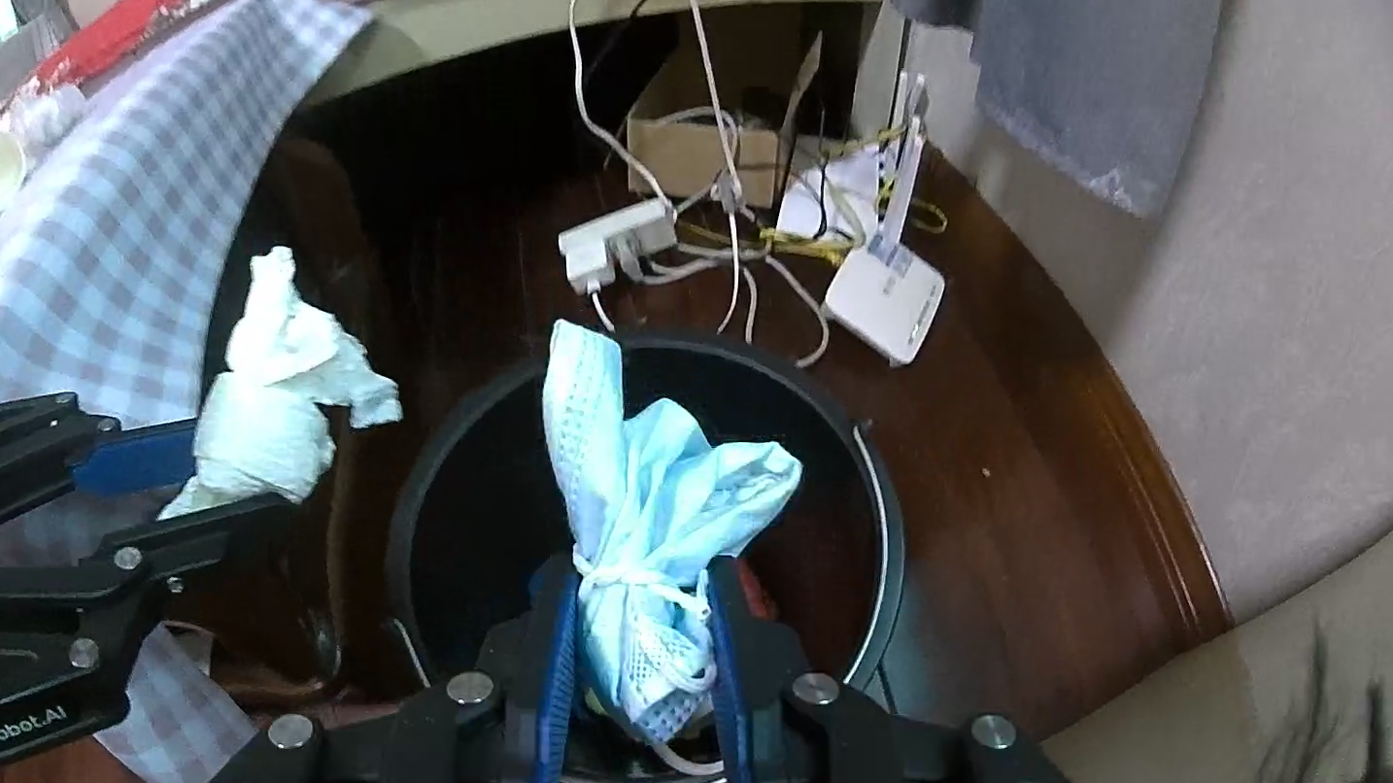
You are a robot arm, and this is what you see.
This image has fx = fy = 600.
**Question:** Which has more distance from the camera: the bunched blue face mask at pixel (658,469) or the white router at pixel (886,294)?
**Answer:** the white router

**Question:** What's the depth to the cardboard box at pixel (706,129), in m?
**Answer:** about 0.658 meters

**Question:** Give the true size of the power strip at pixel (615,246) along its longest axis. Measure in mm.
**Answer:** about 132 millimeters

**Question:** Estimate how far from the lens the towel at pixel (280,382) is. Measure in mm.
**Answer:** about 128 millimeters

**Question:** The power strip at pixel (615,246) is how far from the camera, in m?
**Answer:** about 0.653 meters

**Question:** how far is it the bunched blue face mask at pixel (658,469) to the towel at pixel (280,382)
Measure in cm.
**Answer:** about 9.5 centimeters

